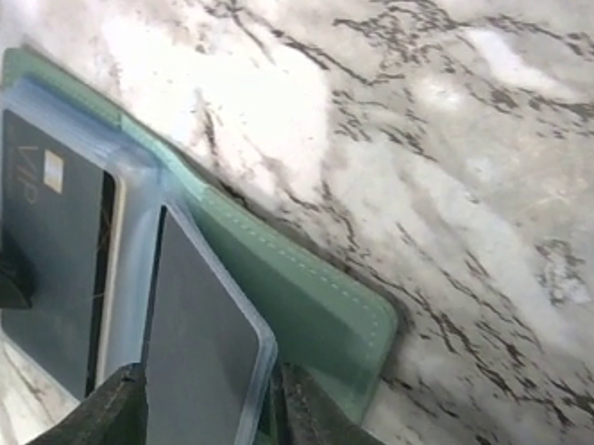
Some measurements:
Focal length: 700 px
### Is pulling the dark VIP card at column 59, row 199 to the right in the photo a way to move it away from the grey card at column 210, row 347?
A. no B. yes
A

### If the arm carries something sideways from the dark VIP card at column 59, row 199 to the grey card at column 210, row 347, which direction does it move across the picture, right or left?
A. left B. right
B

